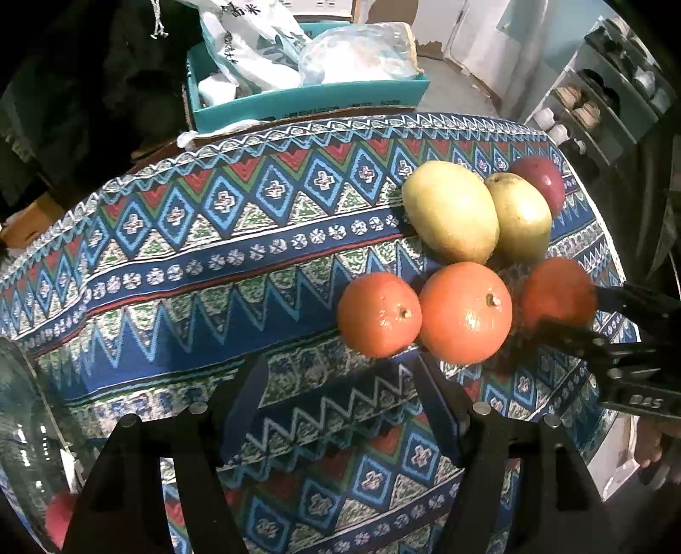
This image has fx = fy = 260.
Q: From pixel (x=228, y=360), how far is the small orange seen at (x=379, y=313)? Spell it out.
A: Nine centimetres.
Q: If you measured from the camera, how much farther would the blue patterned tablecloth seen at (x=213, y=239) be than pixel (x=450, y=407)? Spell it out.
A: Eight centimetres.
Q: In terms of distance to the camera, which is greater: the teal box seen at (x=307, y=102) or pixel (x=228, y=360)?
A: The teal box seen at (x=307, y=102).
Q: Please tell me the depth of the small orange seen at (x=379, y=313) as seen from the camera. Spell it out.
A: Thirteen centimetres.
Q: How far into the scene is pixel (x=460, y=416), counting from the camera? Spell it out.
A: Seven centimetres.
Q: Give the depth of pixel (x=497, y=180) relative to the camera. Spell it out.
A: Sixteen centimetres.
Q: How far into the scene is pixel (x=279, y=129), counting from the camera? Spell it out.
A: Eighteen centimetres.
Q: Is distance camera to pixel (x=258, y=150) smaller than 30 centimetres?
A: Yes.
